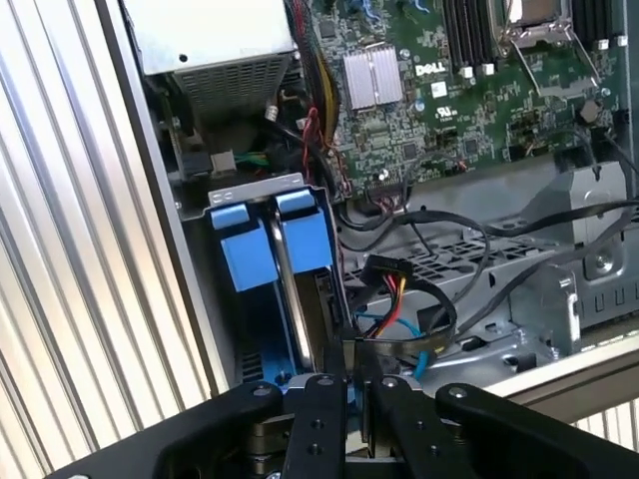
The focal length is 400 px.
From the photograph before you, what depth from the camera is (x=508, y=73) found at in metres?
0.348

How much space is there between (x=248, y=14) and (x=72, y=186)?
9.09 inches

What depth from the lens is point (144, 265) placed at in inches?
13.15

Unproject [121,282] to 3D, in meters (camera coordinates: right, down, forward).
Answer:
(-0.169, 0.033, 0.332)

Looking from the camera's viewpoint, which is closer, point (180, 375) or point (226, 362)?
point (226, 362)

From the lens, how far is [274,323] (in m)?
0.324

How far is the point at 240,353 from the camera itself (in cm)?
28.8

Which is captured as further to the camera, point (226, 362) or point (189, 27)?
point (226, 362)

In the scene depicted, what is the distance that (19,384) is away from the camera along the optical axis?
1.077 feet

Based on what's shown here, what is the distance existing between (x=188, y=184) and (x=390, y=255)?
209 mm

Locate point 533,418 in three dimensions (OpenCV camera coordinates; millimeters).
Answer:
(49, 40, 89)

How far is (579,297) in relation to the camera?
0.301 metres

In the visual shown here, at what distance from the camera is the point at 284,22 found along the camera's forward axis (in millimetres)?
166

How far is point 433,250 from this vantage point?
0.359 metres

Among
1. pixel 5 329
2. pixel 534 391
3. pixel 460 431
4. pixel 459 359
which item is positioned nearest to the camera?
pixel 460 431

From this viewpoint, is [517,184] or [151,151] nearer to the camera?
[151,151]

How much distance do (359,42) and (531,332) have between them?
25.6cm

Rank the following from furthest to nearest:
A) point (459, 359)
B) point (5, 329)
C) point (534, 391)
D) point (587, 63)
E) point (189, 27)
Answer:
point (587, 63) > point (5, 329) > point (459, 359) > point (534, 391) > point (189, 27)

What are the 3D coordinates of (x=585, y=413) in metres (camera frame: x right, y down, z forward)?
(0.155, 0.099, 0.228)

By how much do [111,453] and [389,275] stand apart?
0.480ft

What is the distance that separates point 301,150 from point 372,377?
0.182 meters

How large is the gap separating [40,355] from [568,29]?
0.537 meters

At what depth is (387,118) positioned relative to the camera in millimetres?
332
